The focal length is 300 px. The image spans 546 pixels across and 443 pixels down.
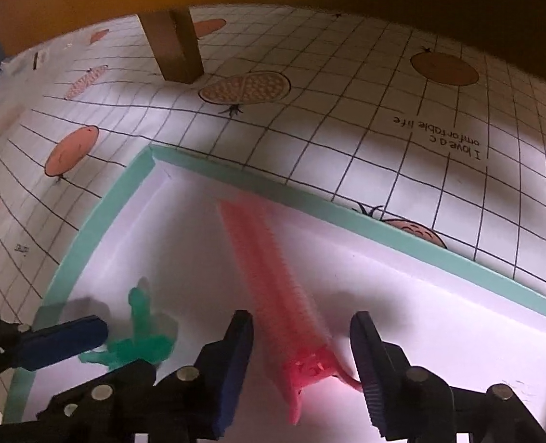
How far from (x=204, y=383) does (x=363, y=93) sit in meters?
0.21

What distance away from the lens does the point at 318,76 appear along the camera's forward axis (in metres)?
0.22

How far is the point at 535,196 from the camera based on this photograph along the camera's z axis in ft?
0.47

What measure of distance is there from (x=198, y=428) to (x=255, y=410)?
0.06 metres

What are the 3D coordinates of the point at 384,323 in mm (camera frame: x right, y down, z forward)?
(51, 47, 124)

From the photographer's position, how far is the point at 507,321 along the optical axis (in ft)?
0.36

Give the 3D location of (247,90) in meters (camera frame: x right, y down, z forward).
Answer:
(-0.022, -0.106, 0.221)

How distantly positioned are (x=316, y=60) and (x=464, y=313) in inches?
9.10

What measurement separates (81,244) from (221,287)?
8.7 centimetres

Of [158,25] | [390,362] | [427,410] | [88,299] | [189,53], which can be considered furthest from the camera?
[189,53]

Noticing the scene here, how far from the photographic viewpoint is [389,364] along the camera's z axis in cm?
7.8

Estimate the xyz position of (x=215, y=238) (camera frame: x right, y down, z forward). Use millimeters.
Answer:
(-31, 9, 158)

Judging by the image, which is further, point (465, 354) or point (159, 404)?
point (465, 354)

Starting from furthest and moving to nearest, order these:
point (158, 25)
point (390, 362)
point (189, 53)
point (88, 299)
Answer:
point (189, 53) → point (158, 25) → point (88, 299) → point (390, 362)

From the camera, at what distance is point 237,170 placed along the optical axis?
0.476 feet

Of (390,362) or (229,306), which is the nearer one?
(390,362)

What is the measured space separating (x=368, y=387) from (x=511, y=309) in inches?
3.61

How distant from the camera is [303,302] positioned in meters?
0.13

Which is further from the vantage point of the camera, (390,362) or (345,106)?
(345,106)

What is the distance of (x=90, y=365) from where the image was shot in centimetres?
13.1

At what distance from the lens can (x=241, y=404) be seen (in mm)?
115

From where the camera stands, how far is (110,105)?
0.828 feet

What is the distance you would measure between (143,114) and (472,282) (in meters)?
0.26
